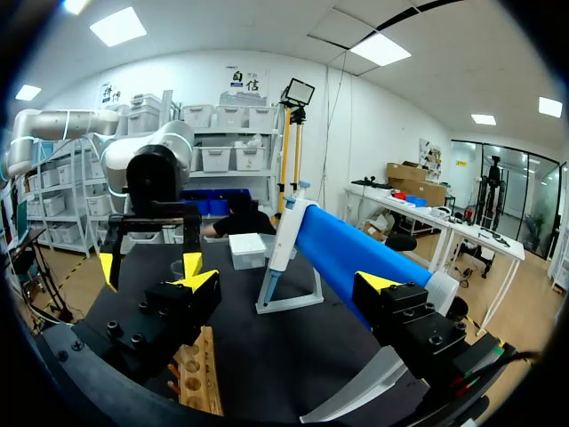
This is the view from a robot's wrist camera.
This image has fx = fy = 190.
Question: Taking depth into account, what's the distance between pixel (280, 263) and the pipette at (282, 243)? No need to be exact.
Answer: 3 centimeters.

Question: Work out how far pixel (346, 149) is from pixel (362, 106). No need to be exact.
Answer: 85 centimeters.

Question: the depth at the pipette at (282, 243)? No need to be exact.
Answer: 28 centimeters.

Question: Do you think pixel (436, 145) or pixel (280, 263) is closer to the camera?
Answer: Pixel (280, 263).

Question: how far away is pixel (362, 106) from the camera in this shot
No need to be exact.
Answer: 257 centimeters.

Question: Relative to the camera, is pixel (346, 149) farther off than pixel (218, 344)? Yes or no?
Answer: Yes.

Question: depth of pixel (436, 112)
No need to be exact.
Answer: 291 centimeters.

Question: the depth at pixel (404, 99)? No need to be exact.
Answer: 282 centimeters.

